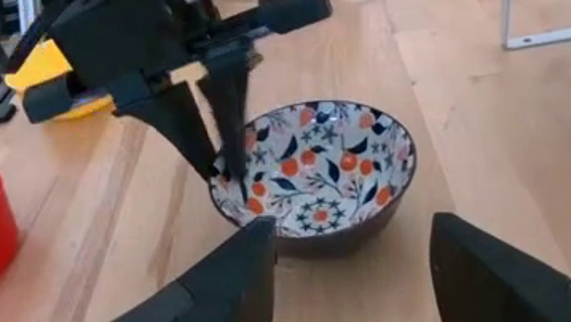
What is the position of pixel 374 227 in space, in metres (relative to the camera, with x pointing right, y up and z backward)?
(0.048, -0.036, -0.282)

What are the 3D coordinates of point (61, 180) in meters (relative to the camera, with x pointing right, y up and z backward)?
(-0.186, -0.016, -0.436)

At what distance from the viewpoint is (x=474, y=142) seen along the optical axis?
366mm

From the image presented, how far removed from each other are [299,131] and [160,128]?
95 millimetres

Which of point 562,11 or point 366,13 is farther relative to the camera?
point 366,13

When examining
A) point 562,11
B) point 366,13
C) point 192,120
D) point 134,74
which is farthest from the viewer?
point 366,13

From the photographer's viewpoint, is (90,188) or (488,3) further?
(488,3)

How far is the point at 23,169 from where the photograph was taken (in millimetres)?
462

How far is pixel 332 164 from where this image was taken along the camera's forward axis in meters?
0.34

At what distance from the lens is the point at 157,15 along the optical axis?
0.22 metres

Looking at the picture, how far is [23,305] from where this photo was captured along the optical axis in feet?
1.11

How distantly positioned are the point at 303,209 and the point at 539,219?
142 mm

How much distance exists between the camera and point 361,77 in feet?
1.51

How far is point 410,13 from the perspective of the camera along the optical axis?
53.6 cm

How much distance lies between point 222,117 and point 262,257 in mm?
212

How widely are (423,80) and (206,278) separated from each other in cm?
39.4

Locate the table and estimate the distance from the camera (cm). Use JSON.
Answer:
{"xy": [369, 311], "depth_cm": 28.1}

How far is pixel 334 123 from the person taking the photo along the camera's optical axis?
339mm
